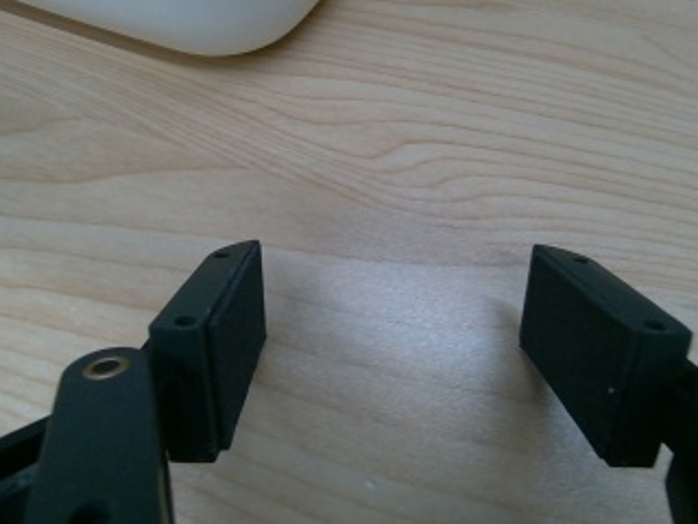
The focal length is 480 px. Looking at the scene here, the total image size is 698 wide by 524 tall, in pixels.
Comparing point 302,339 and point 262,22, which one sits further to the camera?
point 262,22

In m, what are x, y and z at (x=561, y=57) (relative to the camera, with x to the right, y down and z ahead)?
(0.067, -0.065, 0.149)

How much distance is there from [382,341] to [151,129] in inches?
3.58

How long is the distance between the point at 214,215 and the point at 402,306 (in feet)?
0.177

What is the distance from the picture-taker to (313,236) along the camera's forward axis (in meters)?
0.120

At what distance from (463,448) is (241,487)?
0.149 feet

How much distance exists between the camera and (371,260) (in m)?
0.116

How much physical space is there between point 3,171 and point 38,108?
2.4 cm

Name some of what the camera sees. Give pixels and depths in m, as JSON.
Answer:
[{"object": "bin", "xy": [188, 25], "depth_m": 0.133}]

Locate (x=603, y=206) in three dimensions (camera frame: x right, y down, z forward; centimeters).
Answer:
(6.7, -1.5, 12.3)

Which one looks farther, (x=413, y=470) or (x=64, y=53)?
(x=64, y=53)

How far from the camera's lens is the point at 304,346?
10.7 centimetres

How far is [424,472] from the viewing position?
9.4 cm

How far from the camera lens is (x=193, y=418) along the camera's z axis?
68 mm

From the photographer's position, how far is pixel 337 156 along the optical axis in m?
0.132

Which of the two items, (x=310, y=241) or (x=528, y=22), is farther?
(x=528, y=22)

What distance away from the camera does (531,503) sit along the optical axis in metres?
0.092

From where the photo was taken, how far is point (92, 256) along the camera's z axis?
11.9 cm
